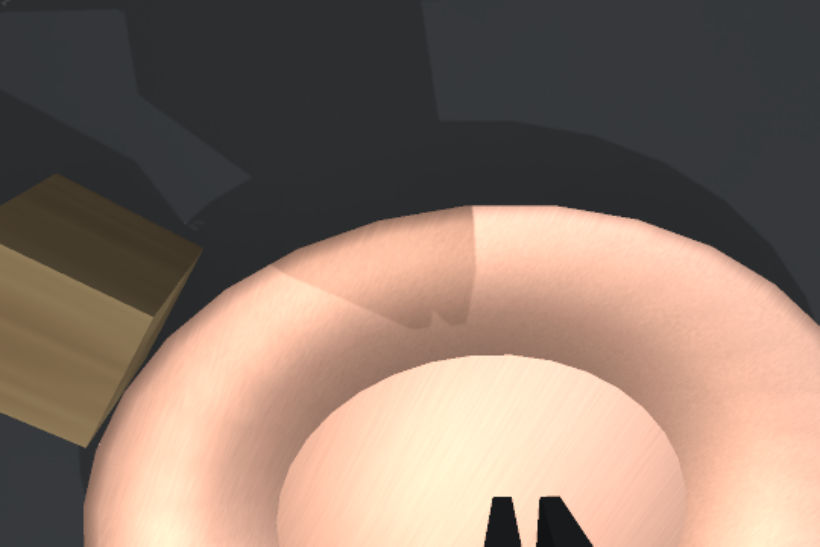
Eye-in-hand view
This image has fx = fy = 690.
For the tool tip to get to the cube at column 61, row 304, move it 3 inches left, 1 inch up and 1 inch forward.
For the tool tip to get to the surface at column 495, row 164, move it 0 inches left, 2 inches up and 2 inches forward.
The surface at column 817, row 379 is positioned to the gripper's right.
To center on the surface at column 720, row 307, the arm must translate right.
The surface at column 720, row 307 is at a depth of 5 inches.
